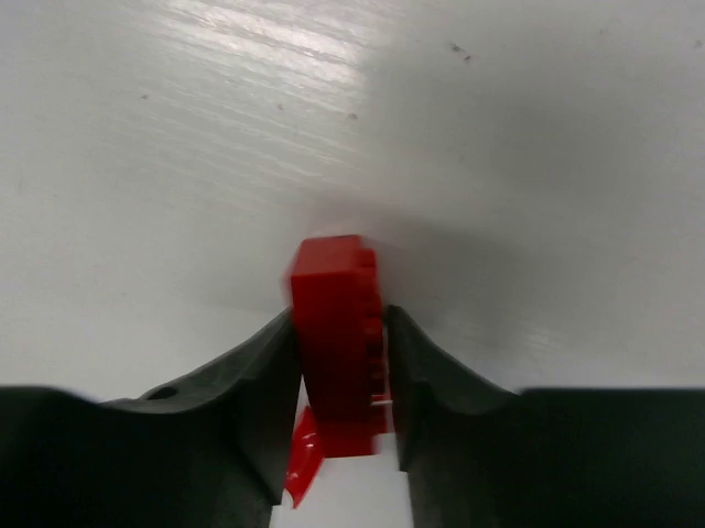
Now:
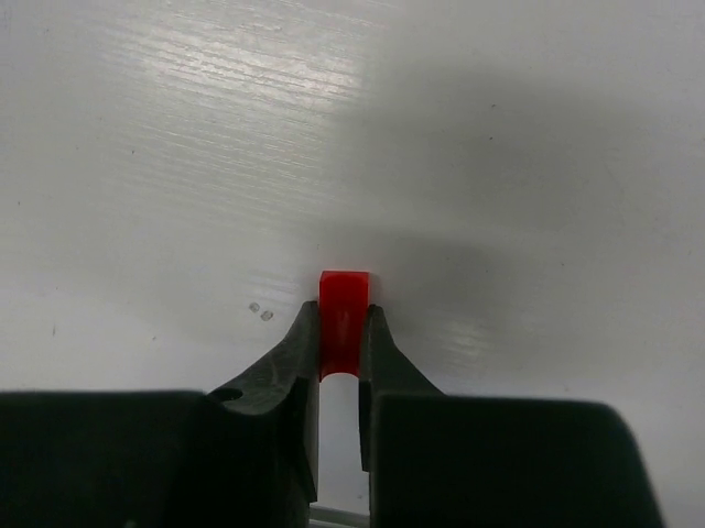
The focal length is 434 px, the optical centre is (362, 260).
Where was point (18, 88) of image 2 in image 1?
[29, 238]
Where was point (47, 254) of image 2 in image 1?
[48, 362]
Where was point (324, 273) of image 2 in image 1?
moved
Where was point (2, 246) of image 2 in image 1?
[11, 352]
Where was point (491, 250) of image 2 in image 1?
hidden
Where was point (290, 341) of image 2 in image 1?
on the gripper
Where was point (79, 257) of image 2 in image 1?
[75, 368]
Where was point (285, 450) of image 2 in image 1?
on the gripper
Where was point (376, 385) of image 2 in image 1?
on the gripper
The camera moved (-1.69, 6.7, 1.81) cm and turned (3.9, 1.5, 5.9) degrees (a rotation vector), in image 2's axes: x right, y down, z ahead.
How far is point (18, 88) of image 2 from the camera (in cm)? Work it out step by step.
Same point in image 1: (29, 238)
Lens distortion: small
Corrected for the turn = (29, 238) rotated by (-3.9, -1.5, -5.9) degrees = (11, 303)
Shift in y = 303 − 88 = 215 px
Pixels from centre = 303 − 260 = 43 px
Depth = (focal length × move down − pixels from centre × move ahead) / shift = (434 × 6.7 − 43 × 1.81) / 215 = (2907.8 − 77.83) / 215 = 2829.97 / 215 = 13.2 cm
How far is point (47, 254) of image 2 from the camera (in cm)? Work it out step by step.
Same point in image 1: (48, 362)
Lens distortion: small
Corrected for the turn = (48, 362) rotated by (-3.9, -1.5, -5.9) degrees = (38, 430)
Shift in y = 430 − 254 = 176 px
Pixels from centre = 430 − 260 = 170 px
Depth = (focal length × move down − pixels from centre × move ahead) / shift = (434 × 6.7 − 170 × 1.81) / 176 = (2907.8 − 307.7) / 176 = 2600.1 / 176 = 14.8 cm
